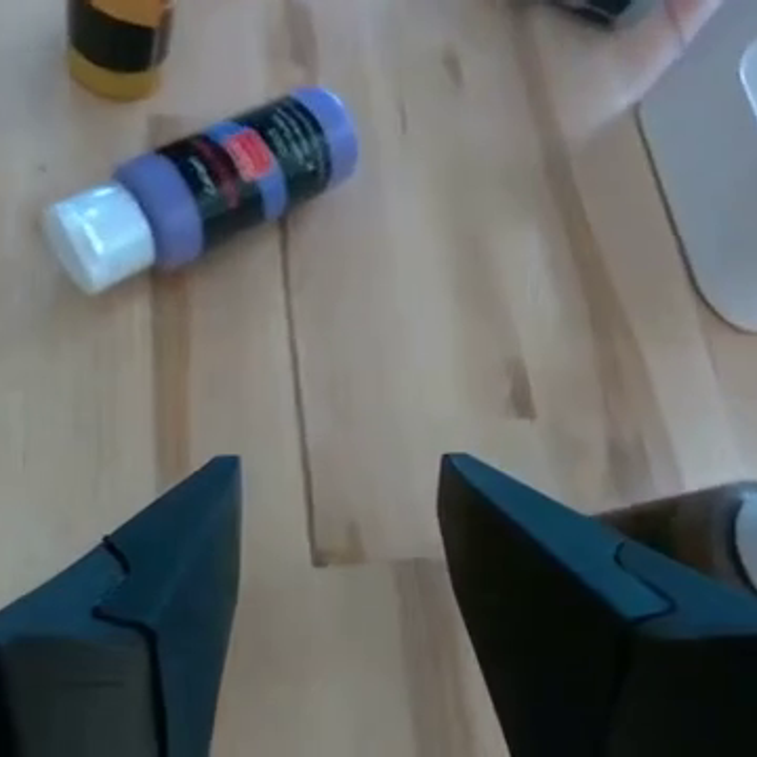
<question>Compared with the left side of the image, does the right side show more or less of the purple bottle at (221, 179)?</question>
<answer>less</answer>
<question>If the goal is to get the yellow-ochre bottle at (133, 51) farther from the photo's vertical midline, should I tap its left or right side?</question>
<answer>right</answer>
